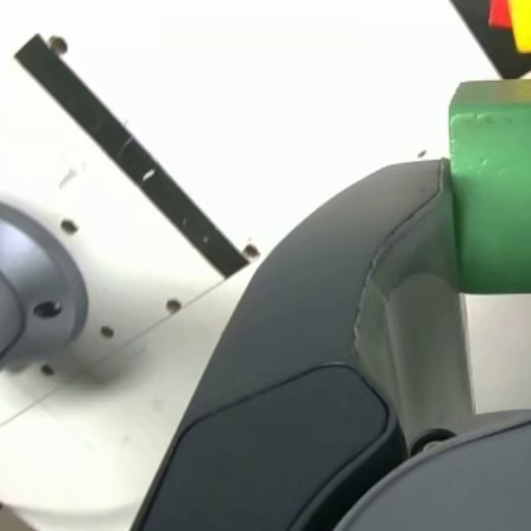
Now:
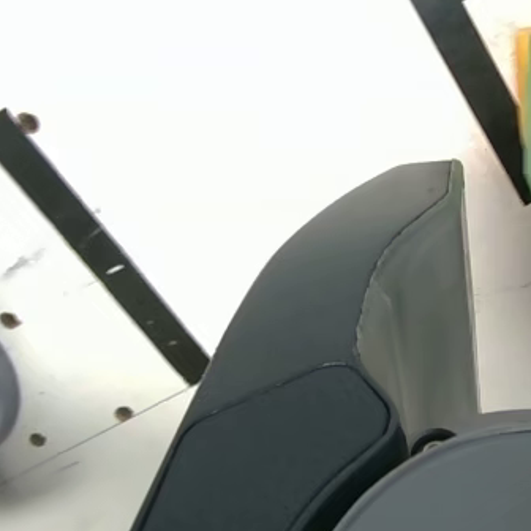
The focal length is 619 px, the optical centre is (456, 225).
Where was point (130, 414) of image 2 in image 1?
[179, 307]
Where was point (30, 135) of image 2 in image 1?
[62, 56]
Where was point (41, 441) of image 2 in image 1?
[110, 333]
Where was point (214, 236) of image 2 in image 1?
[228, 137]
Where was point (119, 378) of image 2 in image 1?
[165, 274]
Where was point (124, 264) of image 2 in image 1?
[155, 169]
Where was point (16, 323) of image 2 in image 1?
[75, 228]
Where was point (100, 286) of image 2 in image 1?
[139, 191]
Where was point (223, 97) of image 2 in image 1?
[220, 4]
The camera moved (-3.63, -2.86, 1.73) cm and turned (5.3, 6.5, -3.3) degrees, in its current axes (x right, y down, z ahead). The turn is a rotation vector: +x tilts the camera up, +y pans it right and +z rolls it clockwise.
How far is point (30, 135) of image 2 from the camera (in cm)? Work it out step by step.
Match in image 1: (62, 56)
Lens distortion: too large to triangulate
Estimated depth ≈ 26.3 cm
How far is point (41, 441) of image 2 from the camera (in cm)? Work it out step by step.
Match in image 1: (110, 333)
Lens distortion: too large to triangulate
Estimated depth ≈ 31.9 cm
